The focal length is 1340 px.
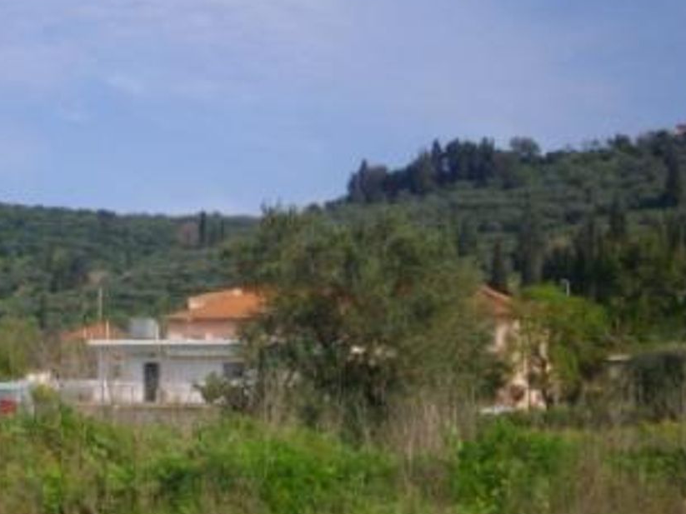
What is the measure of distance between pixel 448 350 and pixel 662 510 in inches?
482

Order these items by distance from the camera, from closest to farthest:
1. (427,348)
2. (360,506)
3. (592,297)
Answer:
1. (360,506)
2. (427,348)
3. (592,297)

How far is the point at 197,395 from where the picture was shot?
44.7 m

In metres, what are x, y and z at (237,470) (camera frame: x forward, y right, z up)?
(10.66, -0.85, -1.70)

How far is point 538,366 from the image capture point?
37415 millimetres

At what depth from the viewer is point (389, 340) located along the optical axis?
2153cm

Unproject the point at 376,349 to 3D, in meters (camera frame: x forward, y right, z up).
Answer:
(21.75, 0.52, -1.49)

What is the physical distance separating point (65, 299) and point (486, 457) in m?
64.5

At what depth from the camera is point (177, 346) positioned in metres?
47.5

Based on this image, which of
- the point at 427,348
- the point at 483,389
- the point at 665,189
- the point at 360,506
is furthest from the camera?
the point at 665,189

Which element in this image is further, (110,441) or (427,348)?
(427,348)

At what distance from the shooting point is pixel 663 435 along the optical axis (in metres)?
13.1

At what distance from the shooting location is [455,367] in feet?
72.0

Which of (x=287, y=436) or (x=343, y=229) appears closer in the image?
(x=287, y=436)

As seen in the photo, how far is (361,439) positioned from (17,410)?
3752 mm

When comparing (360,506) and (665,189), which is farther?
(665,189)

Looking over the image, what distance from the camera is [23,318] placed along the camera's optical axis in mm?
62093

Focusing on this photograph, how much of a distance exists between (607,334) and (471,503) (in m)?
31.5

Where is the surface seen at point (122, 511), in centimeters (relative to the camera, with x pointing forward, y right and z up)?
(1086, -181, -208)

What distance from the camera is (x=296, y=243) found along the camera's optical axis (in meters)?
22.5

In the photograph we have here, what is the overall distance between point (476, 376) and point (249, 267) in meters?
4.23

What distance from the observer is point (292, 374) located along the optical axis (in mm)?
21179

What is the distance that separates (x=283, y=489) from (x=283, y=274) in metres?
11.7
